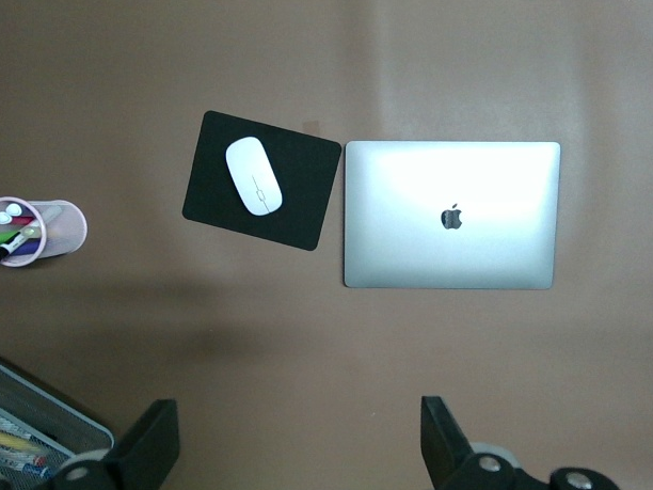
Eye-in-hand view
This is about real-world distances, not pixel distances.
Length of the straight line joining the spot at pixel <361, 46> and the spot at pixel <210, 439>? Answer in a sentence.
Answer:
A straight line from the spot at pixel <361, 46> to the spot at pixel <210, 439> would be 63.6 centimeters long.
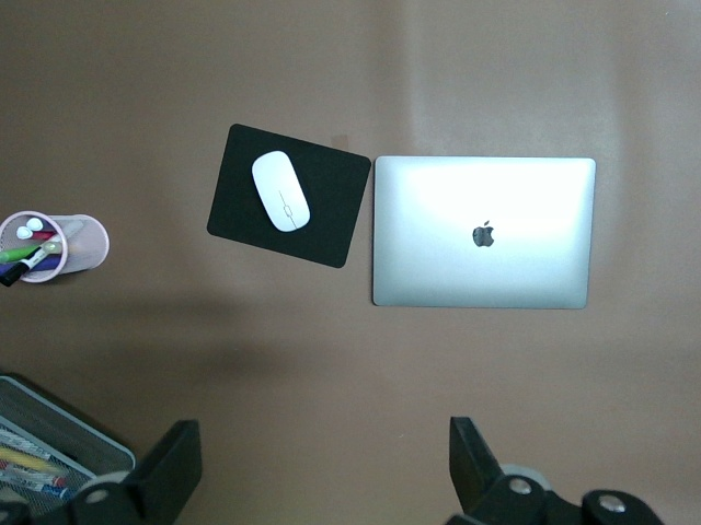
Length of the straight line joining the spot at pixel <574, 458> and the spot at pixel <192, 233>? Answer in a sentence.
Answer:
A straight line from the spot at pixel <574, 458> to the spot at pixel <192, 233> would be 65.8 centimeters long.
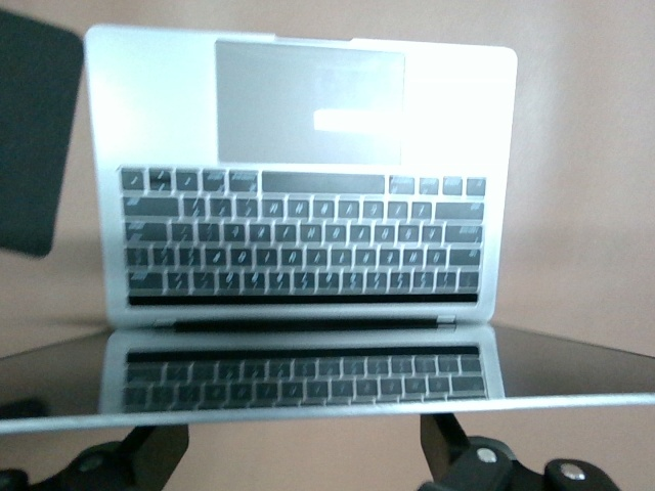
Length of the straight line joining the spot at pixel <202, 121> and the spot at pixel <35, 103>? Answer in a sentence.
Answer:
A straight line from the spot at pixel <202, 121> to the spot at pixel <35, 103> would be 11.4 centimeters long.
